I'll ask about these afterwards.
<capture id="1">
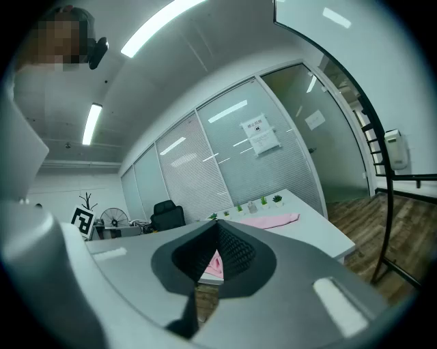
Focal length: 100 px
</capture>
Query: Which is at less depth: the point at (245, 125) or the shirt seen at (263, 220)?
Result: shirt seen at (263, 220)
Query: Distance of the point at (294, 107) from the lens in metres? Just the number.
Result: 1.14
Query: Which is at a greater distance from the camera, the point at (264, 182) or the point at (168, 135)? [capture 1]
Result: point at (168, 135)
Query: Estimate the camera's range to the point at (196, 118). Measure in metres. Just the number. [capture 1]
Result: 1.57
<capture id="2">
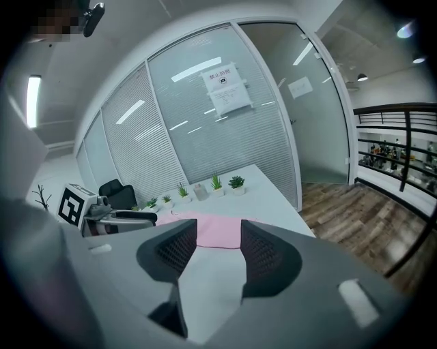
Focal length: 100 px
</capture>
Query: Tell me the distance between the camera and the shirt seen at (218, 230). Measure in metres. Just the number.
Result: 0.31
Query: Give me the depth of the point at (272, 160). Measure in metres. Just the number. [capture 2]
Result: 0.91
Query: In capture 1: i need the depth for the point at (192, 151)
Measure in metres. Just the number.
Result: 1.58
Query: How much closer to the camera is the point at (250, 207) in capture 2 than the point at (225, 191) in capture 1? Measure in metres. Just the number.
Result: 1.03
